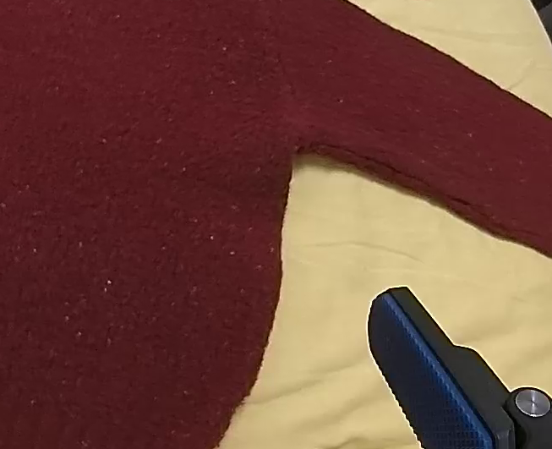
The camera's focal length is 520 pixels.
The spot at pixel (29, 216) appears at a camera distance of 275 millimetres.
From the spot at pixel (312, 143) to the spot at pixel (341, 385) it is 163 millimetres.
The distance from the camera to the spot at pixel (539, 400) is 81 millimetres.
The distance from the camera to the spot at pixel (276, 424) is 302 millimetres.
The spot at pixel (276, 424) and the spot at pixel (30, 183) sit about 207 millimetres from each other.
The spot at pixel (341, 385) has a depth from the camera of 323 millimetres.
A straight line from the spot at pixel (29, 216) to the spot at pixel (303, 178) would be 183 millimetres long.
